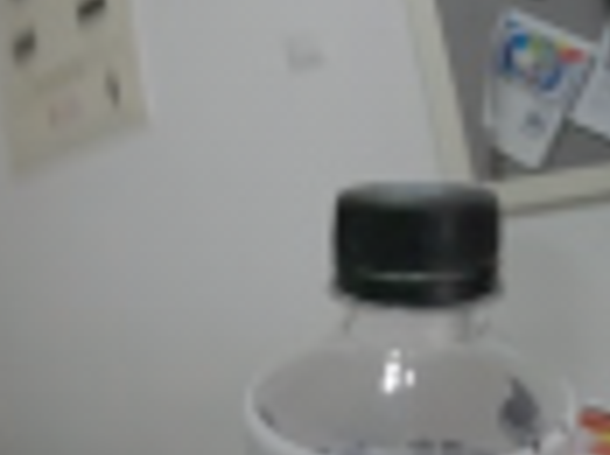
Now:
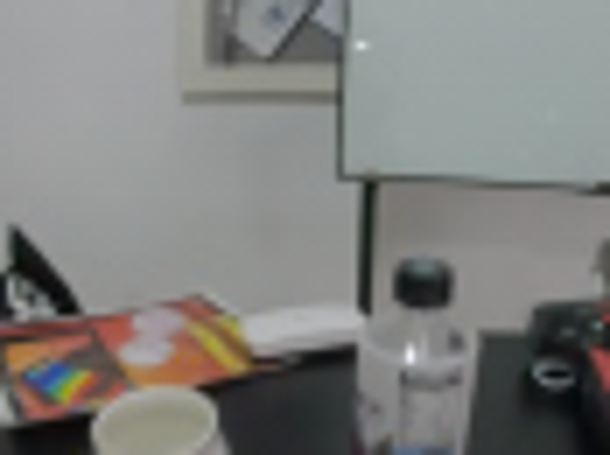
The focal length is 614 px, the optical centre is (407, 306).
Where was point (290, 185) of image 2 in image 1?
[581, 293]
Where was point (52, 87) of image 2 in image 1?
[308, 228]
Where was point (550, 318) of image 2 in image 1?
out of view
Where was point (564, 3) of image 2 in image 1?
out of view
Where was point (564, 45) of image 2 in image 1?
out of view
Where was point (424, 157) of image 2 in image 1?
out of view
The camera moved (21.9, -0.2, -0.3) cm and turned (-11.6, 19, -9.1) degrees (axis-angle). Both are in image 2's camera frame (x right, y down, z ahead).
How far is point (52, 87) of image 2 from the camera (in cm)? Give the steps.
In image 1: (308, 228)
Lens distortion: too large to triangulate
Depth by eye ≈ 118.7 cm
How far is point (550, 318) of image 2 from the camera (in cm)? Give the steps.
In image 1: out of view, so can't triangulate
Depth by eye ≈ 60.1 cm
